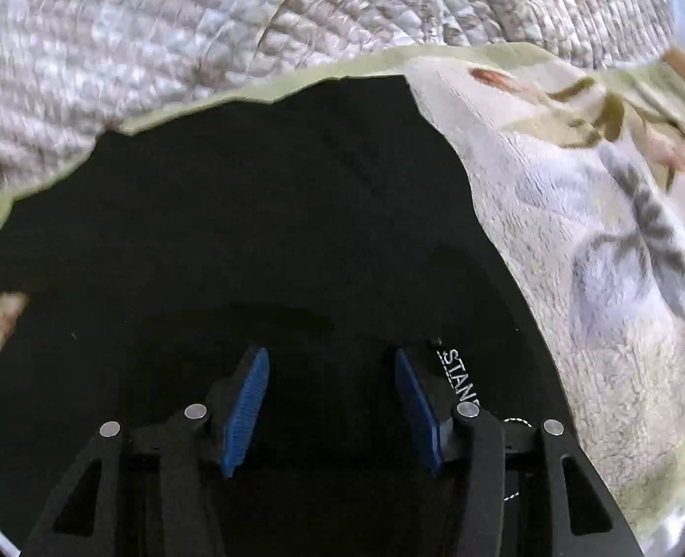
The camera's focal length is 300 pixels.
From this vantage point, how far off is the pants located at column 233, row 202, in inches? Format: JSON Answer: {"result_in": 6.6}
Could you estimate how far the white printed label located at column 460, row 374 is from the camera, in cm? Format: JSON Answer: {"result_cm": 11.4}
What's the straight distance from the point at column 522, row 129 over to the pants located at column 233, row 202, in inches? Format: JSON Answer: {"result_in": 8.5}
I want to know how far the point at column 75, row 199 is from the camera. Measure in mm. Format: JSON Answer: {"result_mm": 198}
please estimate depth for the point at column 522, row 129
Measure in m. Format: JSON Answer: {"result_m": 0.183}
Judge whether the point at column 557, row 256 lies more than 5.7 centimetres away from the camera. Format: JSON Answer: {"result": true}
